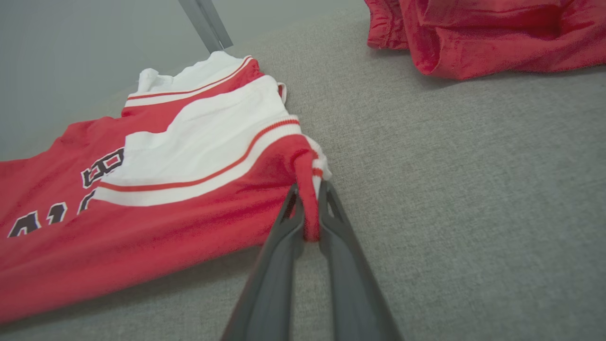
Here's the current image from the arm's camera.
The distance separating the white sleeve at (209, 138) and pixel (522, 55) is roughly 22.2 centimetres.
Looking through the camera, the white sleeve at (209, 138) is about 17.3 centimetres away.
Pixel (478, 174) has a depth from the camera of 12.5 centimetres.
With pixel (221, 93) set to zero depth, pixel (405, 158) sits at -6.7 centimetres.
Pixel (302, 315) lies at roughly 10.9 centimetres from the camera.
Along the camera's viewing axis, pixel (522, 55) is 14.7 centimetres out.
